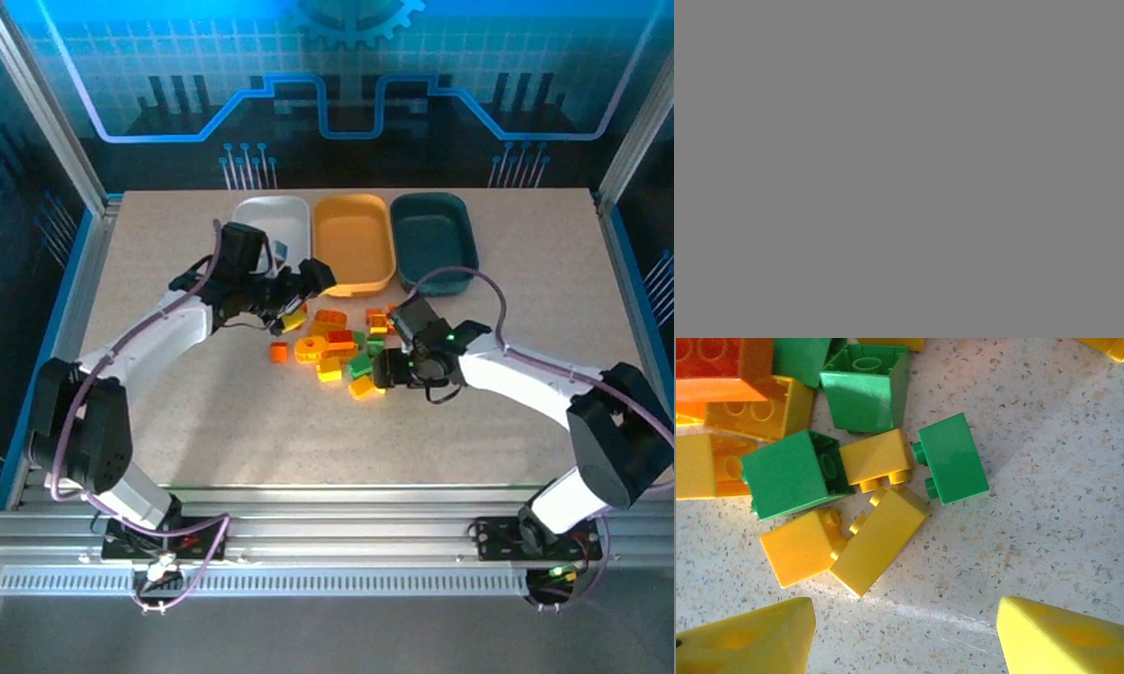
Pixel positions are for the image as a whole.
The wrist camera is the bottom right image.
Please verify whether the lens is less than 25 cm from the slanted yellow plastic brick at (880, 541). Write 1 for yes and 0 for no. 1
Please verify whether the lens is less than 8 cm from pixel (1065, 490). Write 1 for yes and 0 for no. 0
Please verify whether the lens is less than 30 cm from pixel (949, 621). Write 1 for yes and 0 for no. 1
Please verify whether the lens is less than 7 cm from pixel (868, 593). Write 1 for yes and 0 for no. 0
Please verify whether the lens is less than 6.5 cm from pixel (1026, 588). Write 1 for yes and 0 for no. 0
Please verify whether the lens is less than 37 cm from pixel (696, 613). Write 1 for yes and 0 for no. 1
Need to know the nearer one: pixel (1008, 524) or pixel (728, 434). Pixel (1008, 524).
Distance, pixel (1008, 524) to the slanted yellow plastic brick at (880, 541)? Roughly 6.5 cm.
